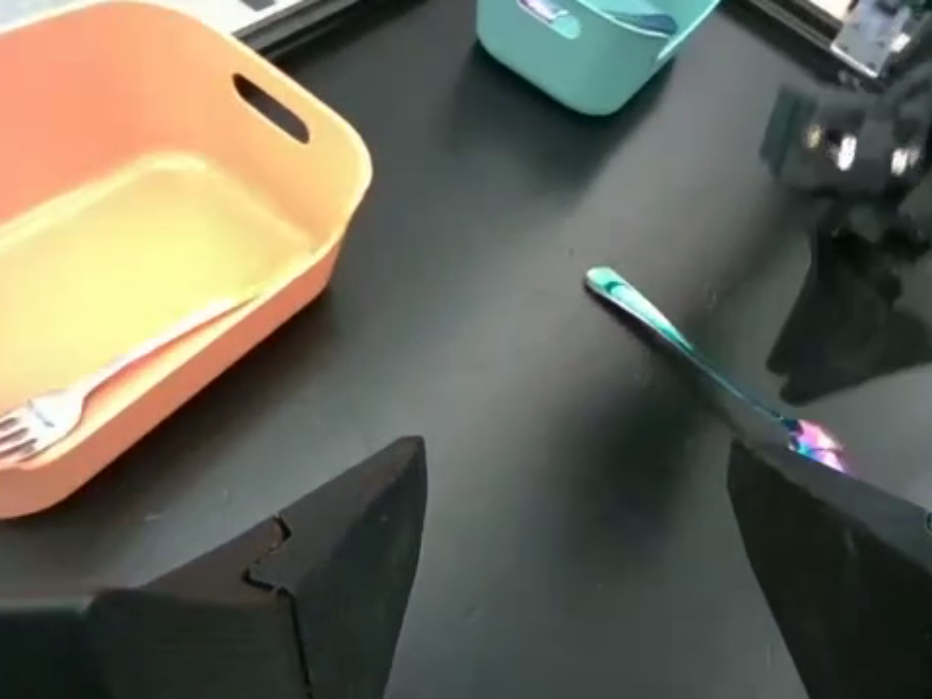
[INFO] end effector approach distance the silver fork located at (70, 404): 5.1 inches
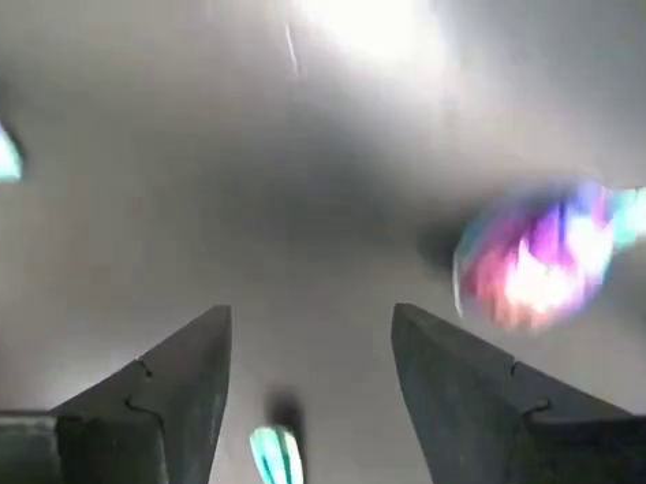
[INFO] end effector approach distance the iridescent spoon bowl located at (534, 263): 2.1 inches
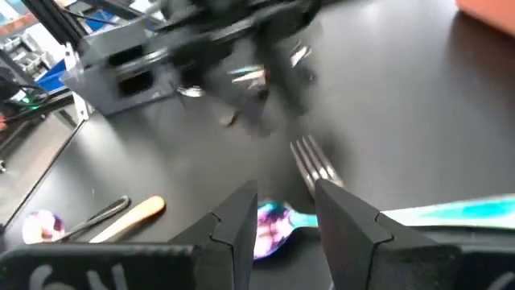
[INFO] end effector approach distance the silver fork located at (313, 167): 4.4 inches
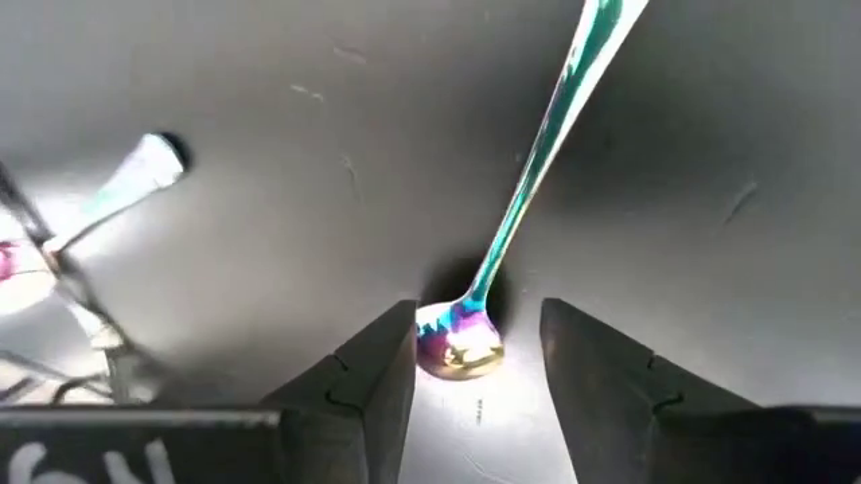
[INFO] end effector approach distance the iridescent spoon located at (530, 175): 1.2 inches
